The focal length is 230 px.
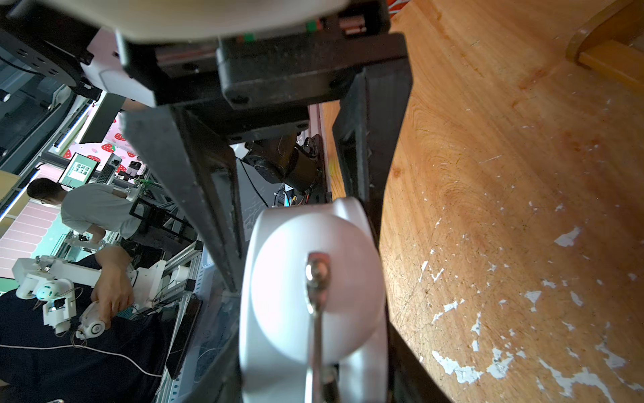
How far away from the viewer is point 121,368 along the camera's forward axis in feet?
2.257

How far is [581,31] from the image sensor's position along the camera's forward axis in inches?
7.91

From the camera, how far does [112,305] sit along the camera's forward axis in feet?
2.280

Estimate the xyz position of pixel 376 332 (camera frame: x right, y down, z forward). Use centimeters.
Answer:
(1.9, 3.9, 7.0)

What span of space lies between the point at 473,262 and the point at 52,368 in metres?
0.995

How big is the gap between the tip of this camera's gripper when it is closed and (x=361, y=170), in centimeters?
6.5

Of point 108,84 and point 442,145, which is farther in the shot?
point 442,145

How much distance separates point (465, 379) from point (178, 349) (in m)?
0.616

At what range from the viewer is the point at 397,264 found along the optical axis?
0.274 m

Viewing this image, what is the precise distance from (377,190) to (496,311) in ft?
0.620

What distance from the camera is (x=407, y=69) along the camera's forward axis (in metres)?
0.083

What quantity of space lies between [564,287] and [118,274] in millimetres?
1005

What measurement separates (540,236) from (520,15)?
274 millimetres

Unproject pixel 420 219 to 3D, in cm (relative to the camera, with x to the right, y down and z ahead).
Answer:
(12.9, 2.6, 27.5)

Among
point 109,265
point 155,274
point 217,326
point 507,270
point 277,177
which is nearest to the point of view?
point 507,270

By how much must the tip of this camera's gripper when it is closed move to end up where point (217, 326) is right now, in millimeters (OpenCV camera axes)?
(-212, 211, 392)

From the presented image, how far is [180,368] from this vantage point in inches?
20.58

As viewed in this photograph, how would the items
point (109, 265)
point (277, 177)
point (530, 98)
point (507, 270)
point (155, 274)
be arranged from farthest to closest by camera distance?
1. point (155, 274)
2. point (109, 265)
3. point (277, 177)
4. point (530, 98)
5. point (507, 270)

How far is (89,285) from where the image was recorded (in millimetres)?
704

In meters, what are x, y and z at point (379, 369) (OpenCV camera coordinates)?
(0.019, 0.048, 0.068)

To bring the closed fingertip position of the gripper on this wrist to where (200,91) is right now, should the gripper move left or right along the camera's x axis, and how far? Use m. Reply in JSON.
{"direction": "left", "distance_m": 0.043}

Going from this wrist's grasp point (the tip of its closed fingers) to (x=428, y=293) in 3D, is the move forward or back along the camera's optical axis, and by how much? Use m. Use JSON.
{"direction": "forward", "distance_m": 0.143}

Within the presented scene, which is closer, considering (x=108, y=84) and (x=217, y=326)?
(x=108, y=84)

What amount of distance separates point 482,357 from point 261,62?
0.262 m

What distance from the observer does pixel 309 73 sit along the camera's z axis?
77mm

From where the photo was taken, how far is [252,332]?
6.8 centimetres

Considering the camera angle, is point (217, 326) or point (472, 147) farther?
point (217, 326)
